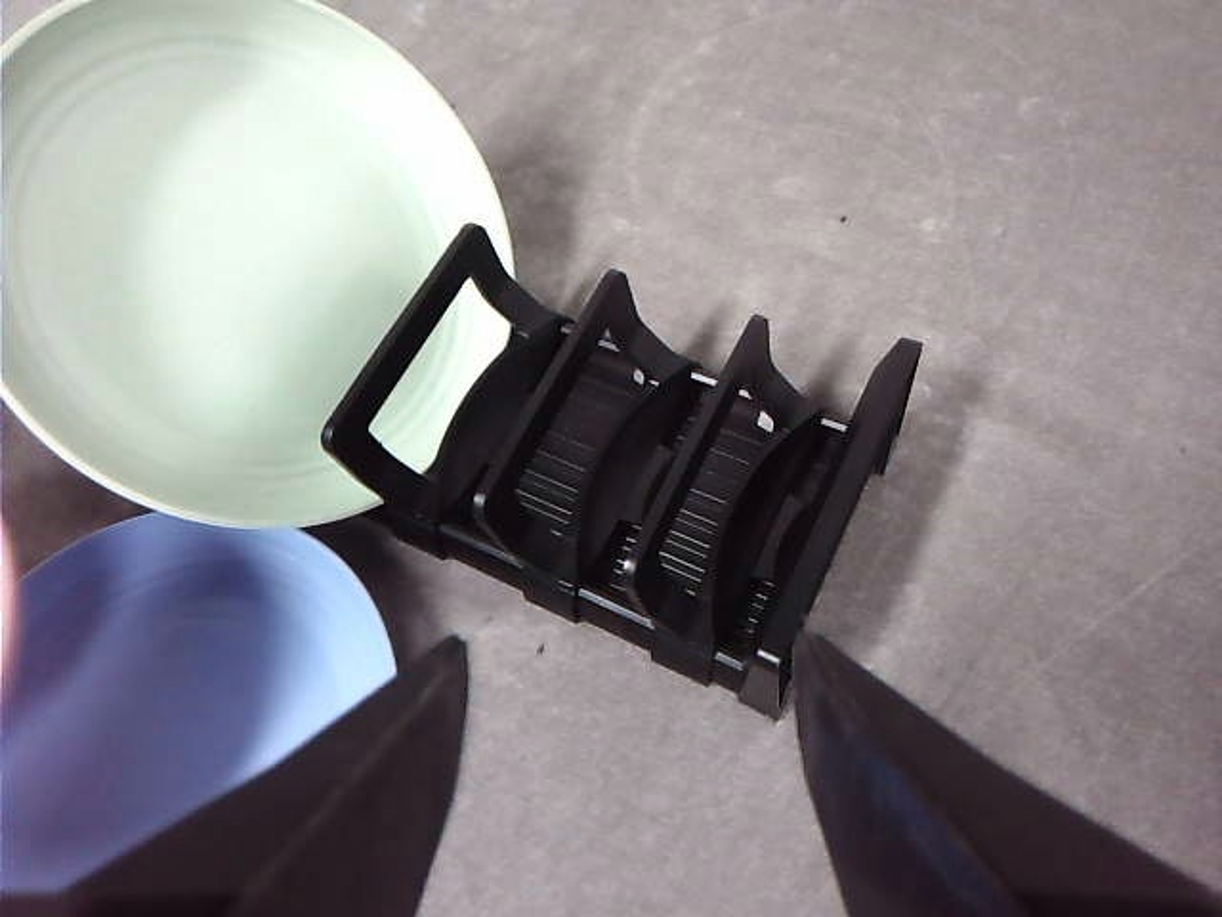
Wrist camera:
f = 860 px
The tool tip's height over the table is 20.1 centimetres.
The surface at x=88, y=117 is 14.2 centimetres above the table.
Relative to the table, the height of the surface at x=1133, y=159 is 0.0 centimetres.
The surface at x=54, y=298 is 11.7 centimetres above the table.
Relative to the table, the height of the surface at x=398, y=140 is 7.8 centimetres.
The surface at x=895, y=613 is 0.0 centimetres above the table.
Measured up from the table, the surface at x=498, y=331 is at 3.1 centimetres.
